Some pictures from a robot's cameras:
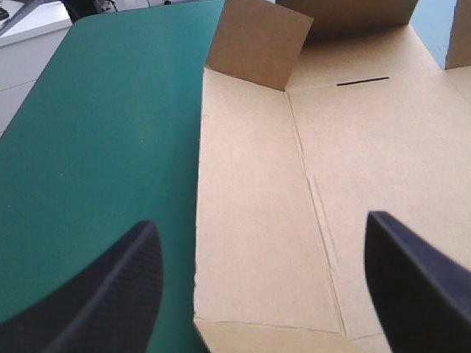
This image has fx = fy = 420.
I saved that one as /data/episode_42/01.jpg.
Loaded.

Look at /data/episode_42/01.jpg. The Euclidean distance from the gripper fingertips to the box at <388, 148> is 0.29 m.
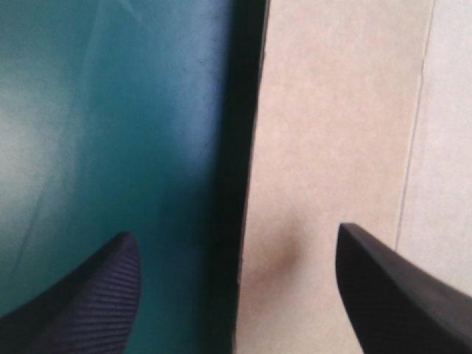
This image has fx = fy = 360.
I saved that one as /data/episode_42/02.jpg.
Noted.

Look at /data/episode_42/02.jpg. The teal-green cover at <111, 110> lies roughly 0.08 m from the fingertips.
